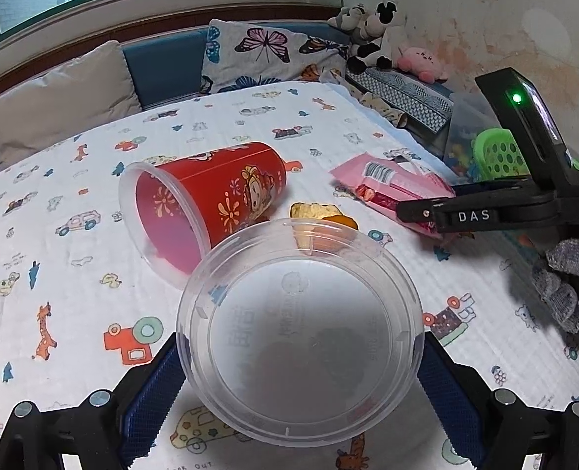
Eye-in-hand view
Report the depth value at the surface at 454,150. 85.5 cm.
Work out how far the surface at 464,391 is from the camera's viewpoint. 6.9 cm.
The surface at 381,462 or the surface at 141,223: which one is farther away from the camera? The surface at 141,223.
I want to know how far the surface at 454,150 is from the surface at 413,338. 94.6 cm.
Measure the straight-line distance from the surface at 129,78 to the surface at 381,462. 121.4 cm.
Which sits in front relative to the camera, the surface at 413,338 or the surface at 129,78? The surface at 413,338.
